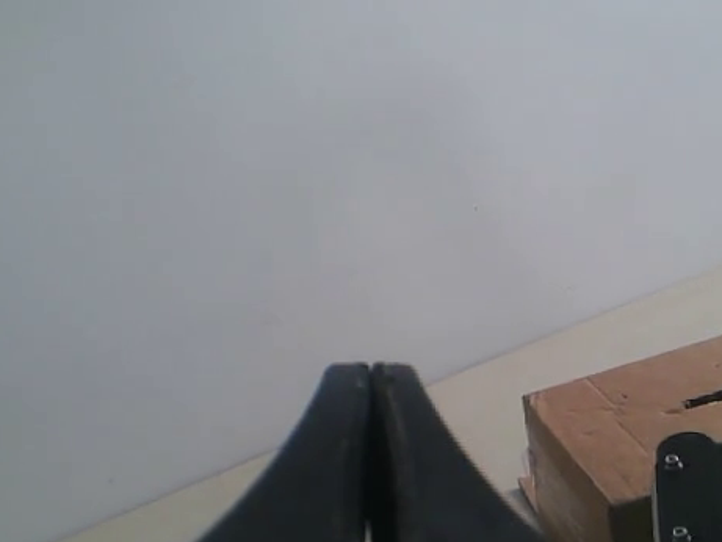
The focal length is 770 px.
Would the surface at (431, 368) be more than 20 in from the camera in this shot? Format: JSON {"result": true}
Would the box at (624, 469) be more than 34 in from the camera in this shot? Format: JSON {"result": false}
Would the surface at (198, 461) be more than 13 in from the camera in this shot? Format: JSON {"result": true}
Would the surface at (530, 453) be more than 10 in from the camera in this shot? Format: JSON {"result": true}
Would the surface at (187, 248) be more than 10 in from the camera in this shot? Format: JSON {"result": true}
